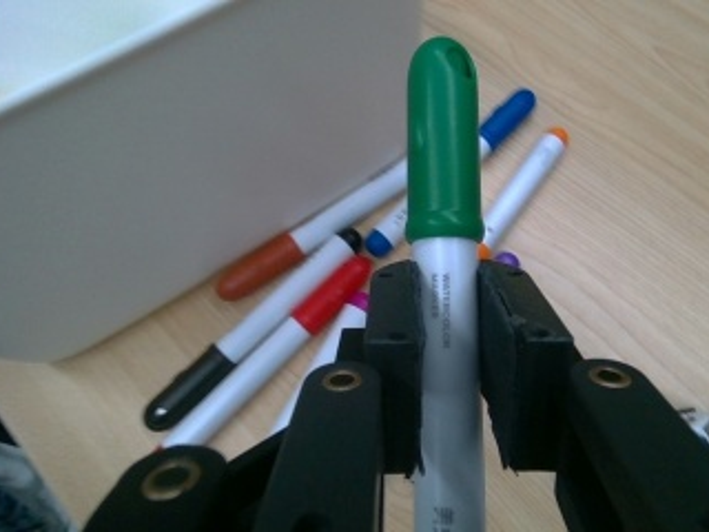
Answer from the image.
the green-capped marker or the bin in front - the green-capped marker
